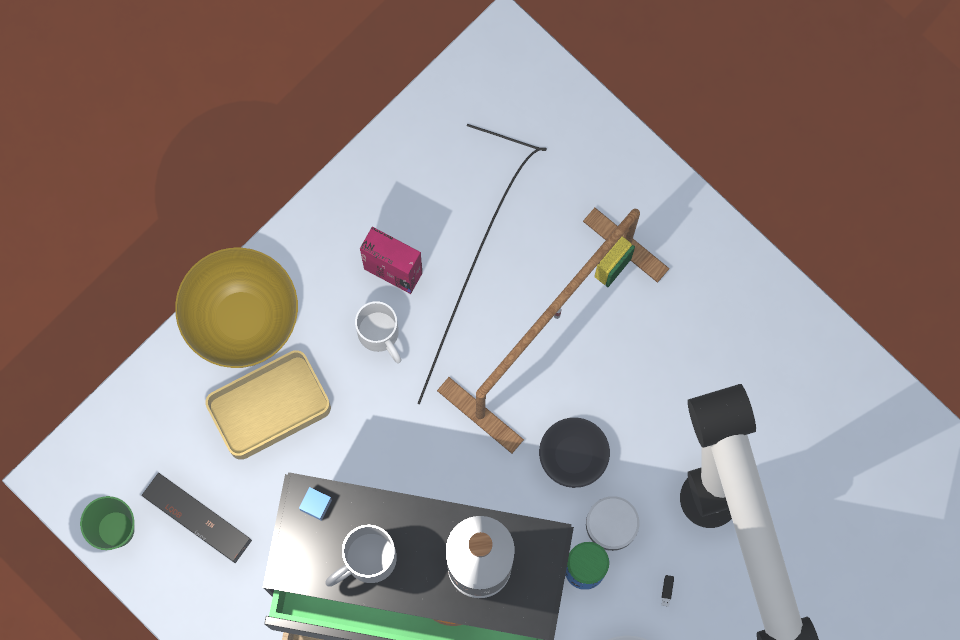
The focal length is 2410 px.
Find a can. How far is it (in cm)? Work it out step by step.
Pixel: (587, 565)
Endpoints: (583, 589), (592, 542)
Size in pixels = sqrt((592 - 583)**2 + (589 - 542)**2) = 48 px
Physical size ~ 7.5 cm
Depth = focal length * physical size / size in pixels = 2410 * 7.5 / 48 = 376.6 cm
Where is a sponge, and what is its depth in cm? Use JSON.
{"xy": [614, 262], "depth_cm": 382.2}
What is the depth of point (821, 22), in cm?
473.7
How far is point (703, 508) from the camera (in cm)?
371.4
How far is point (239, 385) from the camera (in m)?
3.92
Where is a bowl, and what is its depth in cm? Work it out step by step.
Pixel: (236, 307)
Endpoints: (175, 308), (297, 308)
Size in pixels = 297 - 175 = 122 px
Physical size ~ 19.7 cm
Depth = focal length * physical size / size in pixels = 2410 * 19.7 / 122 = 389.2 cm
